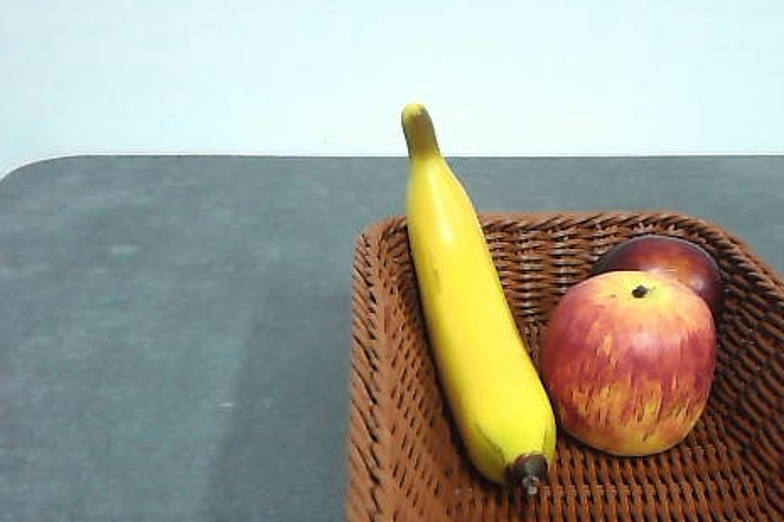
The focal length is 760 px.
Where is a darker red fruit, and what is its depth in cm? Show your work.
Location: (666, 261)
Edges: (614, 247), (720, 284)
Apparent span = sqrt((720 - 614)**2 + (284 - 247)**2) = 112 px
Real span ~ 5.2 cm
Distance = focal length * real span / apparent span = 760 * 5.2 / 112 = 35.3 cm
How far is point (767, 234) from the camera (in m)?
0.582
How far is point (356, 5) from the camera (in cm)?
67.5
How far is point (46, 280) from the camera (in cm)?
48.0
